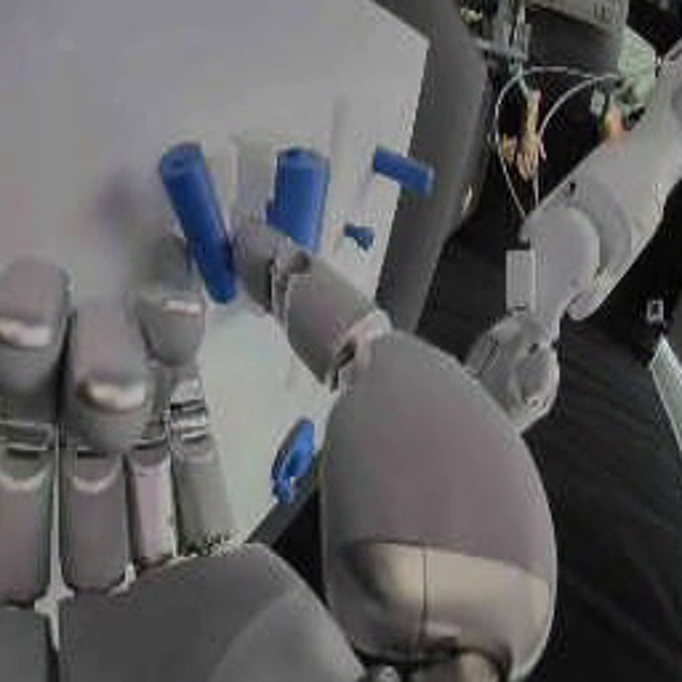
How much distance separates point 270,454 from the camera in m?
0.306

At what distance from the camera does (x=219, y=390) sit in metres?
0.189

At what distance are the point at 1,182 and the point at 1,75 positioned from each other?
23mm

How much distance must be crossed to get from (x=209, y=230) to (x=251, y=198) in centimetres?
5.2

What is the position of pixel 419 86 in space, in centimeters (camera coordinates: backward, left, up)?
(-30.1, -8.1, 18.4)

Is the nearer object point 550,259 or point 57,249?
point 57,249

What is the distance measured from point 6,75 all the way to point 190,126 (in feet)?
0.212

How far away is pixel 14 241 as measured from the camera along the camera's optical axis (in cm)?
6.7

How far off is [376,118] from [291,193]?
13.4 centimetres

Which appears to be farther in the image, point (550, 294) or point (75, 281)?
point (550, 294)

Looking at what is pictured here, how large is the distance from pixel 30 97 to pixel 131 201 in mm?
44

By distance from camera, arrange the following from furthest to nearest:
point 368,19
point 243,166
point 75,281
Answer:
1. point 368,19
2. point 243,166
3. point 75,281

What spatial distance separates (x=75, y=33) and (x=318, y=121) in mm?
129

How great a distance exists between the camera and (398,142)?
0.293 metres

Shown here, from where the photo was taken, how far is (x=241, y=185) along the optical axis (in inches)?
5.69

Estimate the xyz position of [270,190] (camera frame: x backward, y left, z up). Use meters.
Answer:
(-0.163, 0.032, 0.058)

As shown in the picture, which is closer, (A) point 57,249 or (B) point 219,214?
(A) point 57,249

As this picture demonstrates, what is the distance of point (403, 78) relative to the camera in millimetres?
259

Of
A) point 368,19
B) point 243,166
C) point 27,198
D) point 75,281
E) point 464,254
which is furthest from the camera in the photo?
point 464,254

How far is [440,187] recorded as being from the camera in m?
0.536

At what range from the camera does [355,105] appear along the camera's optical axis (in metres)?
0.204

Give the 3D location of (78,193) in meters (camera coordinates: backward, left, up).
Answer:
(-0.080, 0.074, 0.036)

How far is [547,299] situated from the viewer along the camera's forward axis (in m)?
0.371
